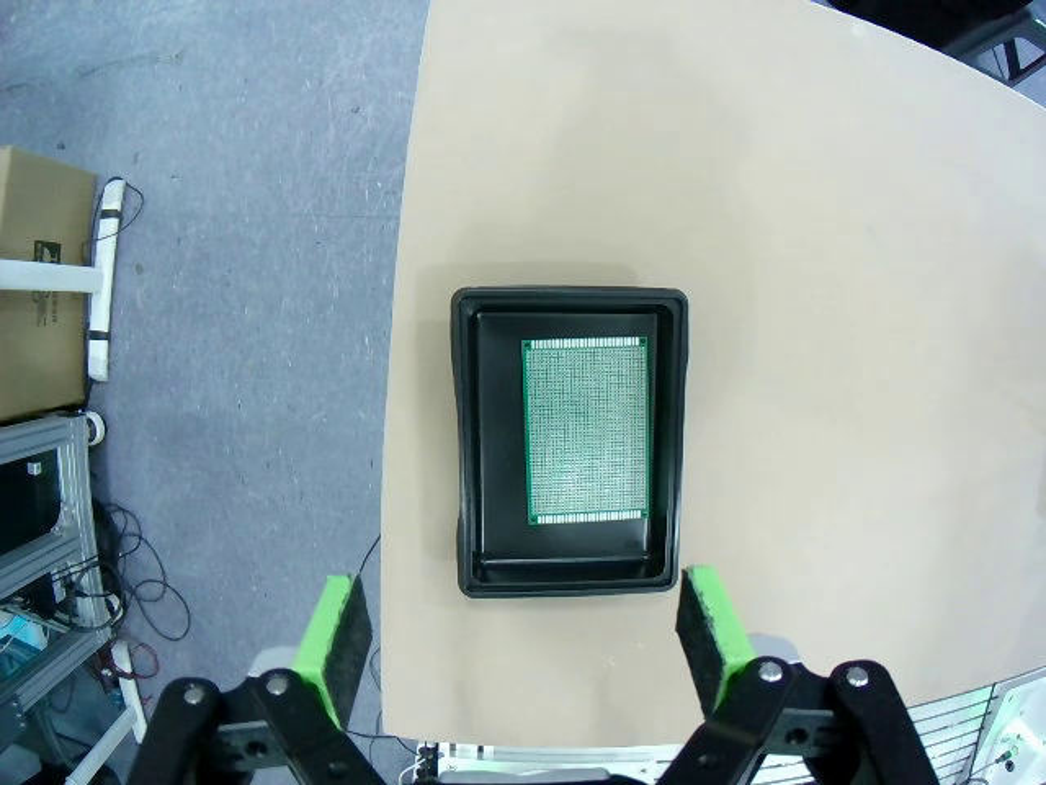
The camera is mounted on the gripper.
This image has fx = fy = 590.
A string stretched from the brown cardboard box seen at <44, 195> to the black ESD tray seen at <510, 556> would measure 131.6 cm.
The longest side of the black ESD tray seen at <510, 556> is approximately 18.7 cm.
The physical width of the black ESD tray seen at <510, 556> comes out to 13.2 cm.
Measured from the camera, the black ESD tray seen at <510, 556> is 38.2 cm away.
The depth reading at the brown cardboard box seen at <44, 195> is 94.0 cm.
